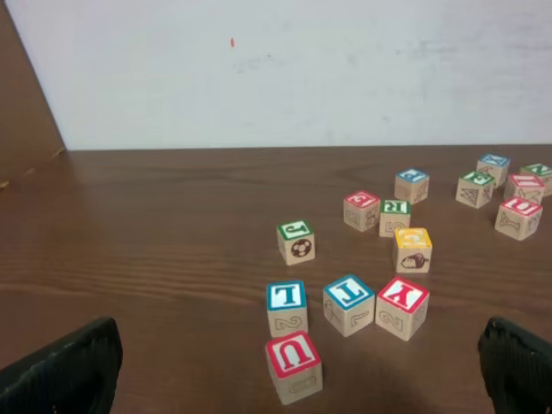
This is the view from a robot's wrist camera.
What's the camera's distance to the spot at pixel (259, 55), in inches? 22.4 in
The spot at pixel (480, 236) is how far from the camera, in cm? 37.7 cm
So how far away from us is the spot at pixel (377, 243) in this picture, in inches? 15.1 in
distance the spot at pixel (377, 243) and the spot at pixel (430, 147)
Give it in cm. 26.4 cm
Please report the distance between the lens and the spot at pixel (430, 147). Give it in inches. 22.4 in
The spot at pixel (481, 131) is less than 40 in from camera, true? yes
